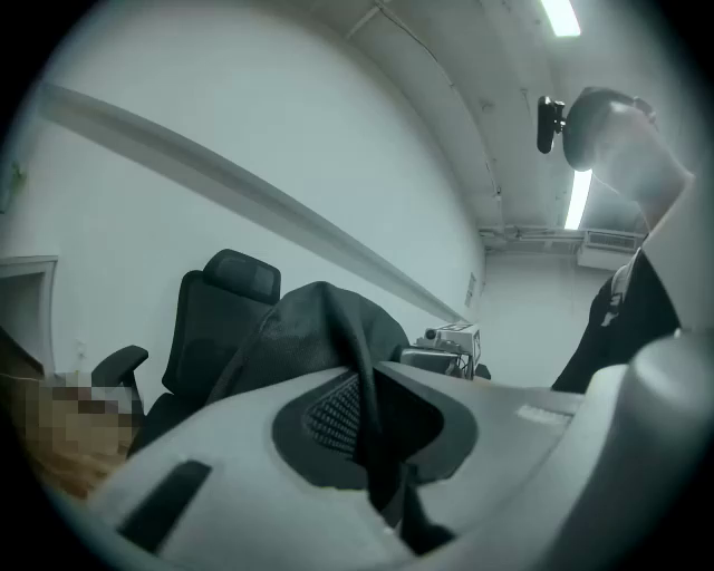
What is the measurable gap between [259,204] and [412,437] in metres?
1.083

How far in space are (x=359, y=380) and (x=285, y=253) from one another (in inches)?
39.08

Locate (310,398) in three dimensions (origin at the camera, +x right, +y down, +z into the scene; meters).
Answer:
(-0.022, 0.053, 0.067)

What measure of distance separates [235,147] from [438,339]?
1053 millimetres

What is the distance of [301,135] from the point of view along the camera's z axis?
0.750m

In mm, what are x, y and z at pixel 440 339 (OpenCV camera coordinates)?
(138, 93, 260)

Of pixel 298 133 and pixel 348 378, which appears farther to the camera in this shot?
pixel 298 133

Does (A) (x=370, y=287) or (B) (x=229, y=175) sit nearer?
(B) (x=229, y=175)

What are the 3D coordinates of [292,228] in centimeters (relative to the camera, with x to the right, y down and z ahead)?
(-39.7, -34.7, 96.0)

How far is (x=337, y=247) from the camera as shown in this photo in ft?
3.885

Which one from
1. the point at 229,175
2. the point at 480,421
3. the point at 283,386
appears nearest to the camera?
the point at 480,421

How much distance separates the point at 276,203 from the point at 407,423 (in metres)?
1.091

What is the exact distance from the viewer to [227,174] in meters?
0.664

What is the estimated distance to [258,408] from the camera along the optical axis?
0.056 m

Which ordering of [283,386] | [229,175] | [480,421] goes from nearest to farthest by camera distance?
1. [480,421]
2. [283,386]
3. [229,175]

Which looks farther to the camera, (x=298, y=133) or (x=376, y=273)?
(x=376, y=273)

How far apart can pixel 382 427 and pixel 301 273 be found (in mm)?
1029

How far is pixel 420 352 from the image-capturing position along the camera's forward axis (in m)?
0.183

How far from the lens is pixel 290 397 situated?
67 millimetres

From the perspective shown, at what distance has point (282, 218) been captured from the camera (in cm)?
91.2

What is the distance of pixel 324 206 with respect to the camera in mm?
943

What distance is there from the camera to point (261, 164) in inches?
25.66

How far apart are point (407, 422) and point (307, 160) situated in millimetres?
1126
